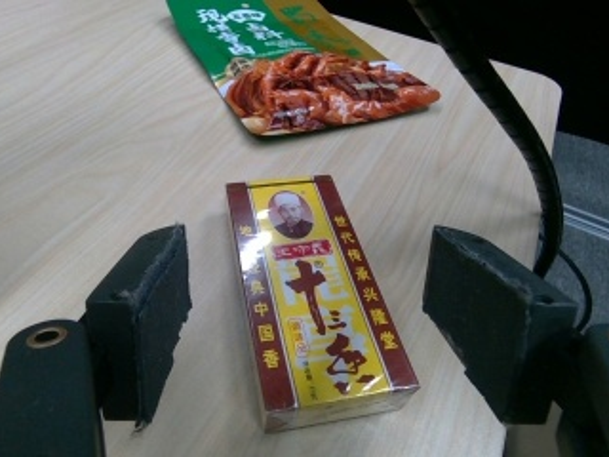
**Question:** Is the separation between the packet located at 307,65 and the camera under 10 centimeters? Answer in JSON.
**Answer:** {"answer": false}

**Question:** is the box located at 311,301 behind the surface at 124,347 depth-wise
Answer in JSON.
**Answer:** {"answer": true}

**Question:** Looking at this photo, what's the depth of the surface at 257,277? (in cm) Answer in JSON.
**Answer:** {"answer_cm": 17.8}

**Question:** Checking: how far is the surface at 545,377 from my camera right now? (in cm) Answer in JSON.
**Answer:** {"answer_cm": 7.4}

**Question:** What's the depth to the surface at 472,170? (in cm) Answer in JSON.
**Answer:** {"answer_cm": 28.9}

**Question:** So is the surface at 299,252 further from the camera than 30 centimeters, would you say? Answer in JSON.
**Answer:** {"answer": false}

